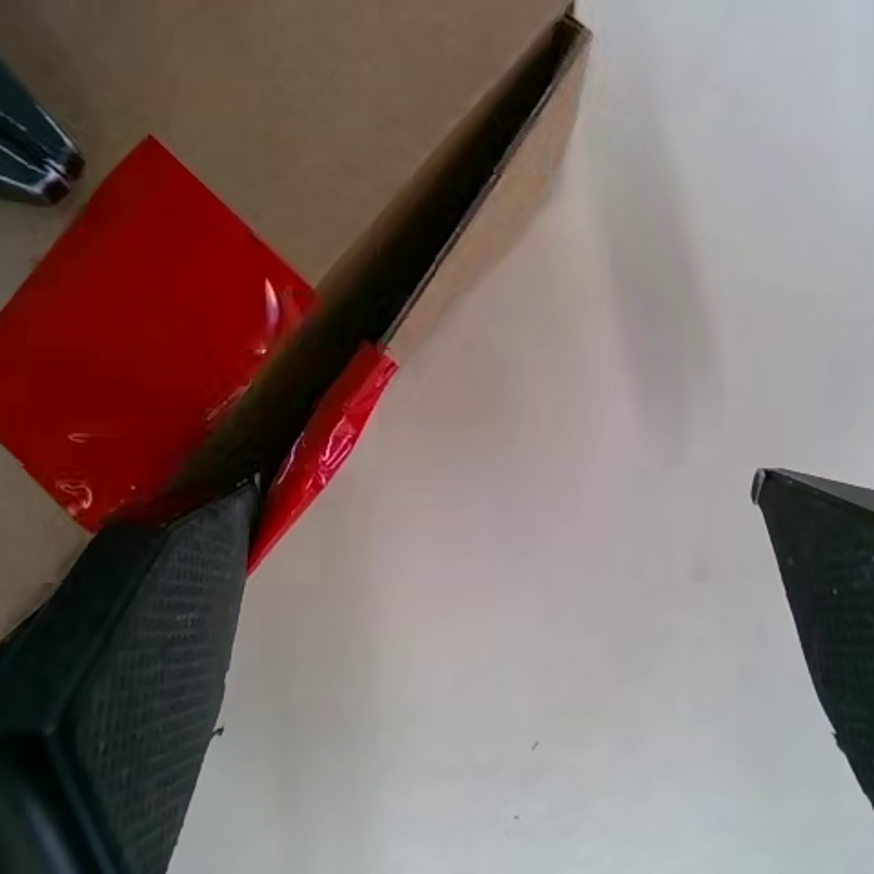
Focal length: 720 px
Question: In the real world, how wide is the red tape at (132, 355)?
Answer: Roughly 0.043 m.

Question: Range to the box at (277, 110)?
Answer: Roughly 0.095 m.

